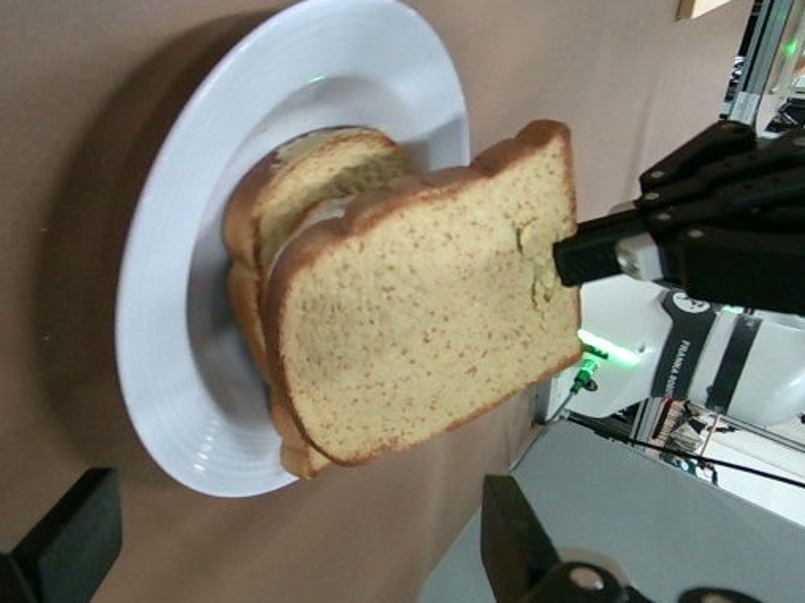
best vertical move in the frame to get away from the plate at column 344, row 56: down
In the image, the sideways direction toward the plate at column 344, row 56 for the gripper is right.
The vertical direction in the picture that takes the plate at column 344, row 56 to the slice is down.
Relative to the gripper, the slice is on the right.
